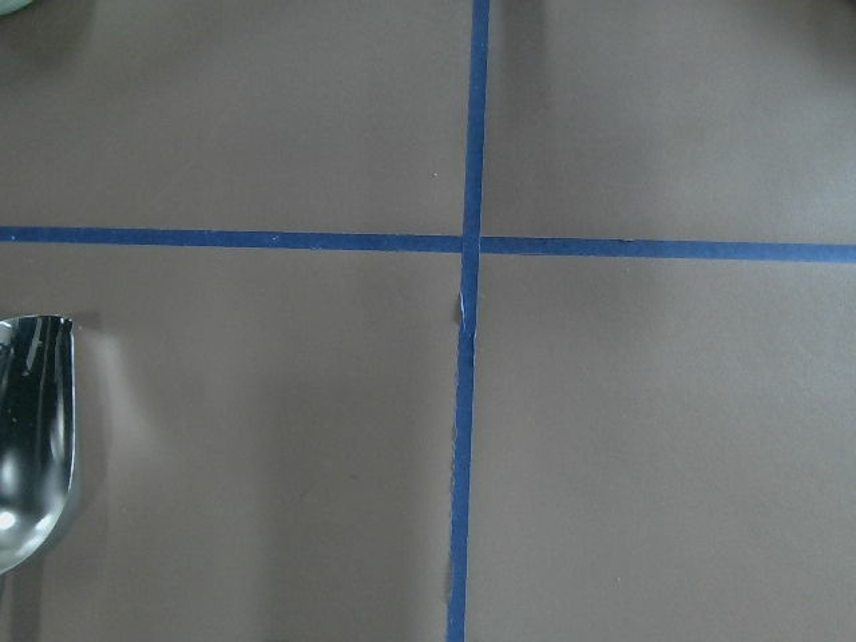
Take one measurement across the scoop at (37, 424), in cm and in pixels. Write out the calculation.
Real span ≈ 13.9 cm
Edge pixels: (37, 316), (37, 551)
Apparent span = 551 - 316 = 235 px
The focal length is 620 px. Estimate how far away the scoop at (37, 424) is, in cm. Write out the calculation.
Depth = focal length · real span / apparent span = 620 · 13.9 / 235 = 36.7 cm
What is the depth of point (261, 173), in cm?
37.8
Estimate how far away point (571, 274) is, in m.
0.359
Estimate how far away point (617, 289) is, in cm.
35.7
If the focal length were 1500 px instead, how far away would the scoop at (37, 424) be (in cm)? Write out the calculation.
Depth = focal length · real span / apparent span = 1500 · 13.9 / 235 = 88.7 cm
